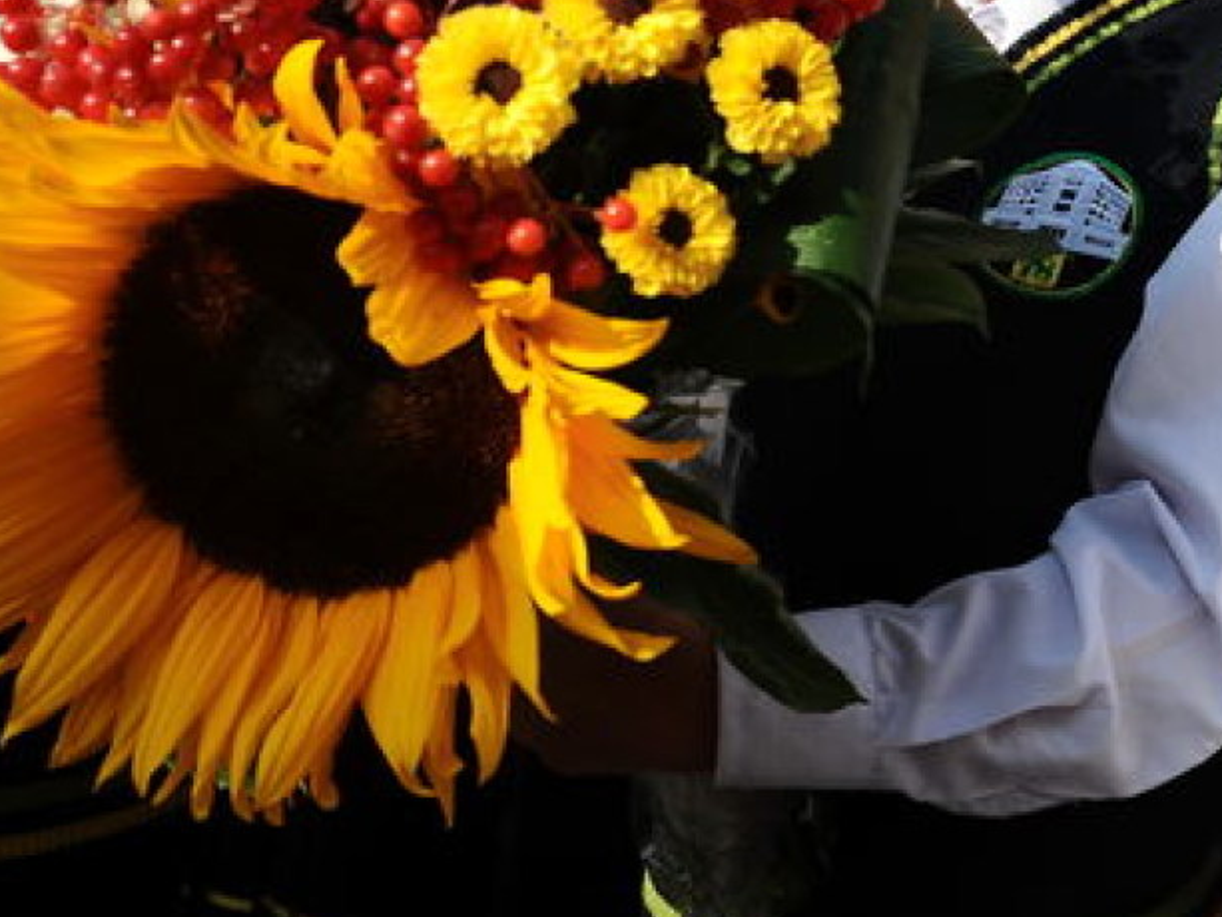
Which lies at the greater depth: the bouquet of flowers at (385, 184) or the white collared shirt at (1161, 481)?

The white collared shirt

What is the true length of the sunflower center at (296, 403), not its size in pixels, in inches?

Roughly 4.8 in

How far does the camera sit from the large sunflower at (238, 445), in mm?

Roughly 989 mm

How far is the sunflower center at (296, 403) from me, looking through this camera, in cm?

Roughly 98.4 cm

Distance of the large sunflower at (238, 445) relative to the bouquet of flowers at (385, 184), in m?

Roughly 0.118 m

